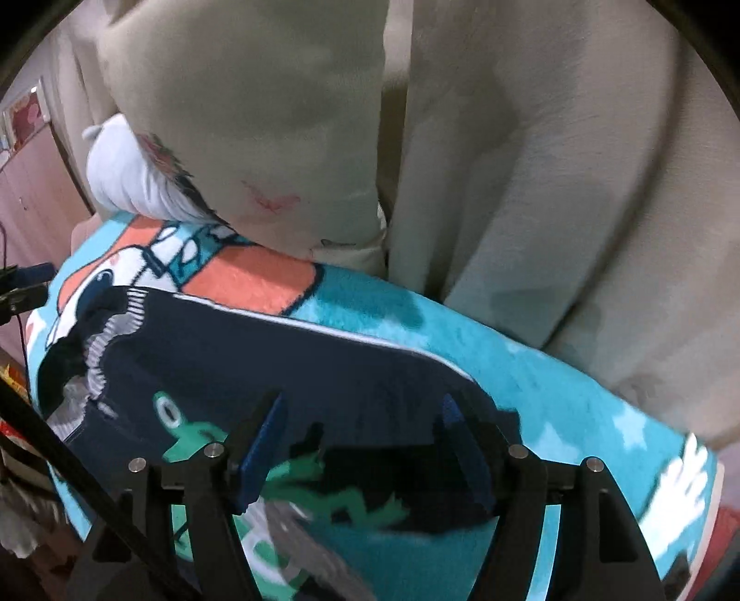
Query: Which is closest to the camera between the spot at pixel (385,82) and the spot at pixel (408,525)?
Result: the spot at pixel (385,82)
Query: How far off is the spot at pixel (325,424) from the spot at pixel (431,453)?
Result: 0.069 metres
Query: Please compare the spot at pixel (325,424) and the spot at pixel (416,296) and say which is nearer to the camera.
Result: the spot at pixel (325,424)
